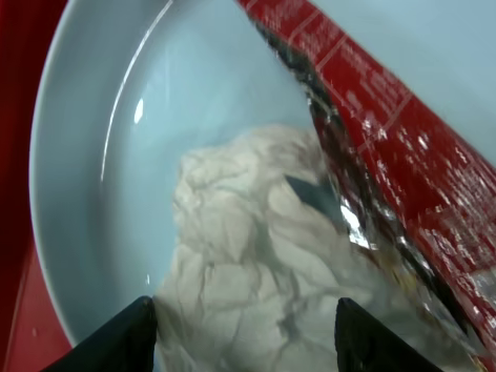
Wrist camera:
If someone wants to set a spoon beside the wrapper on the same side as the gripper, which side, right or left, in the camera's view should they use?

left

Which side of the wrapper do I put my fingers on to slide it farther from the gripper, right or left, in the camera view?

left

